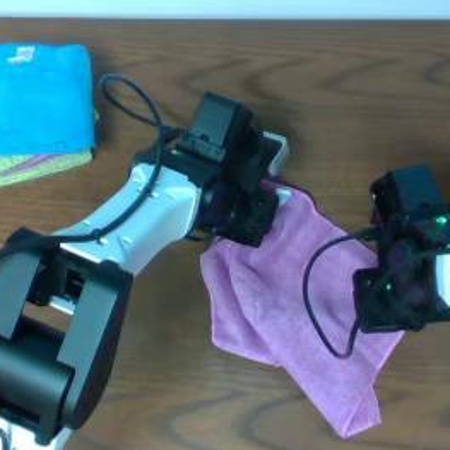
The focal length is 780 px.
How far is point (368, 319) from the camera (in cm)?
81.5
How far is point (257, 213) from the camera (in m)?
0.873
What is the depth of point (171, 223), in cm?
67.0
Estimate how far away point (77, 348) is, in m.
0.538
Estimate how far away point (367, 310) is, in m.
0.818
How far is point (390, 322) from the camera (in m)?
0.816
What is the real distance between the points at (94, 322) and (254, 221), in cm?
37.4
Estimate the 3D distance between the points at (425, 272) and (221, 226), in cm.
26.8
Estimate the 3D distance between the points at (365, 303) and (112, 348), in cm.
33.9
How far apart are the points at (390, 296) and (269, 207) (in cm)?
17.3
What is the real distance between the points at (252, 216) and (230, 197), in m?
0.055
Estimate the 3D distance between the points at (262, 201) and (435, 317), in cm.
22.7
